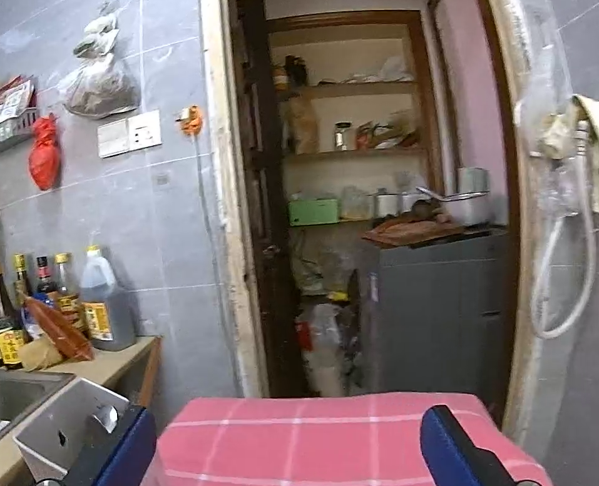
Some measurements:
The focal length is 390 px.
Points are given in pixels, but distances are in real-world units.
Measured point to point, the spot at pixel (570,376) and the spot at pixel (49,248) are 141.9 cm apart.
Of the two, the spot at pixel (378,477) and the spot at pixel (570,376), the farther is the spot at pixel (570,376).
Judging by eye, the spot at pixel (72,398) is 29.5 cm from the camera.
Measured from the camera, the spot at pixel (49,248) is 89.7 cm away.
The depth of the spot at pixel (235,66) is 87.4 cm.
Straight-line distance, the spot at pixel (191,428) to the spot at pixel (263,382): 45.4 cm.
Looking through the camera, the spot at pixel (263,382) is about 92.4 cm away.
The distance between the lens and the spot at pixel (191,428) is 48.4 cm.
